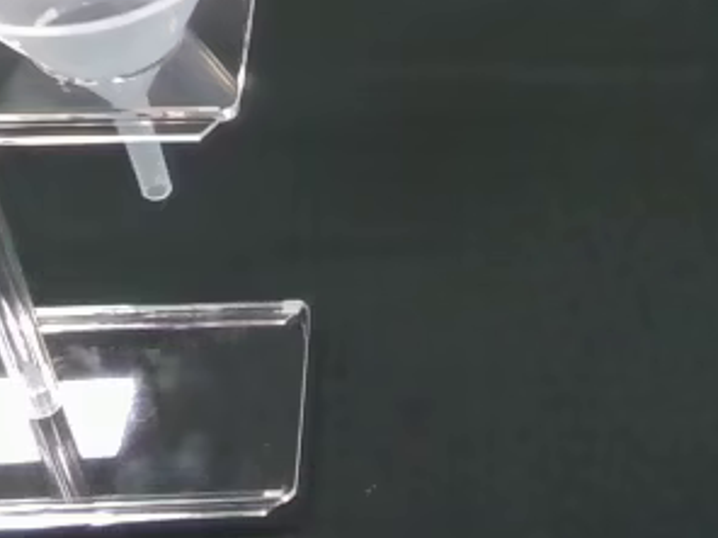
Input: how far away is the point at 362,313 from the camera in this shot
Output: The point at 362,313 sits about 0.622 metres away.
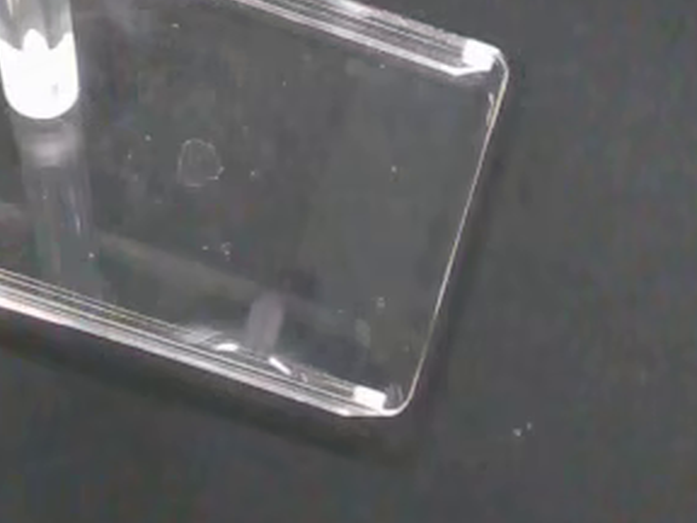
Input: how far away is the point at 567,284 from the camera in this shot
Output: The point at 567,284 sits about 0.343 metres away.
